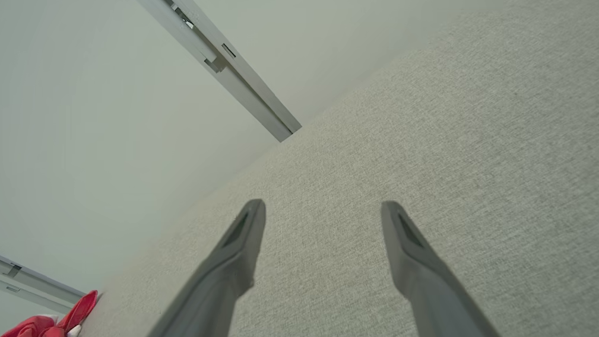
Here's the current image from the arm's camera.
What is the depth value of the surface at x=5, y=249?
Answer:
Approximately 0.93 m.
Which is nearer to the camera, would you say: the surface at x=323, y=230 or the surface at x=352, y=149?
Answer:
The surface at x=323, y=230 is closer to the camera.
Quick check: how far is the surface at x=232, y=2 from the surface at x=323, y=230?
Answer:
0.55 m
Depth to the surface at x=232, y=2, please.
Answer:
About 0.60 m from the camera.
Say which is more distant from the camera: the surface at x=422, y=246 or the surface at x=585, y=29.
Answer:
My answer is the surface at x=585, y=29.
Between the surface at x=5, y=249 and the surface at x=585, y=29, what's the distance?
Answer:
It comes to 1.42 m.
From the viewpoint of this shot, is the surface at x=208, y=271 under 0.048 m away? Return a boolean.
Answer:
False
